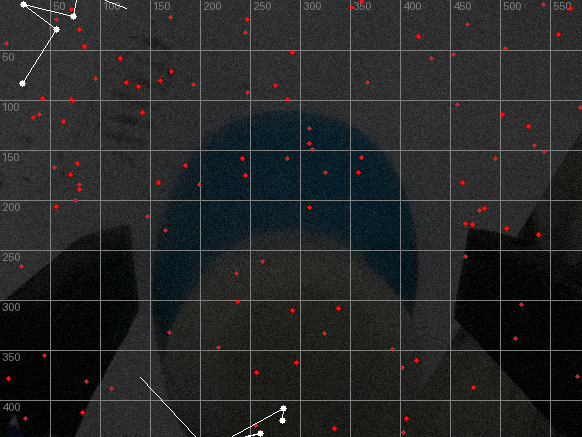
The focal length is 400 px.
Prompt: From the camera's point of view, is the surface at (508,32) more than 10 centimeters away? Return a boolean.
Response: true

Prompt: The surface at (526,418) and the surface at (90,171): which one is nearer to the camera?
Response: surface at (90,171)

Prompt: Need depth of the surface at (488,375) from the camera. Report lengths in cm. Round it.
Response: 40

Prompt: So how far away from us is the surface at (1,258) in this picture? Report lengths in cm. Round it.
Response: 23

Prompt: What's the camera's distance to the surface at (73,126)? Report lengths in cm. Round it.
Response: 22

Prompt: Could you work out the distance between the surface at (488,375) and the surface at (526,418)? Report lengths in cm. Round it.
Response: 5

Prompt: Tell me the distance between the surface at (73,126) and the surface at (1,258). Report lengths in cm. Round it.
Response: 10

